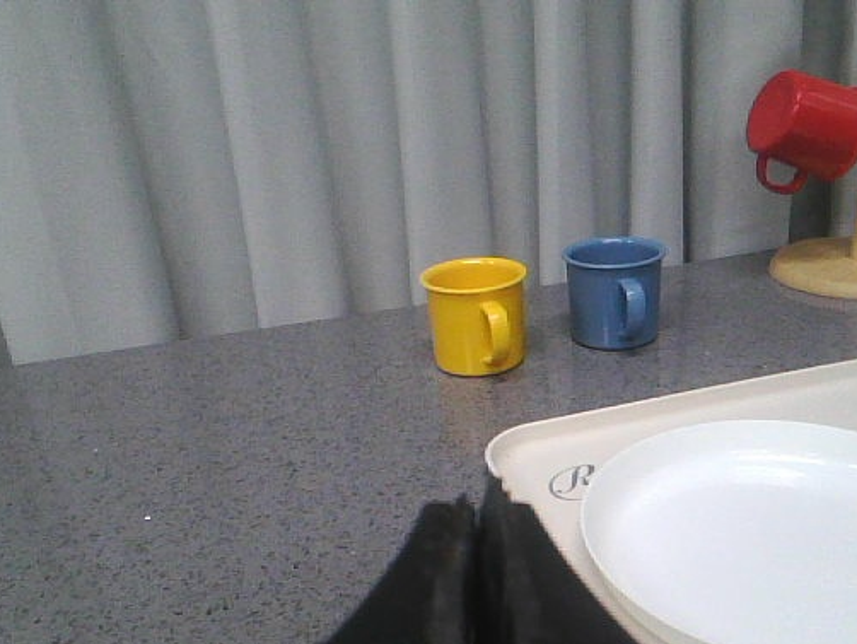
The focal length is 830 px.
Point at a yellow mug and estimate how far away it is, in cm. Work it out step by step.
Location: (477, 291)
Edges: (431, 316), (523, 316)
Apparent span = 523 − 431 = 92 px
True span ≈ 6.7 cm
Depth = focal length × true span / apparent span = 830 × 6.7 / 92 = 60.4 cm
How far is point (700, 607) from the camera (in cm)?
36.0
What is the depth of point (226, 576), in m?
0.408
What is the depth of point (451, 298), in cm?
58.6
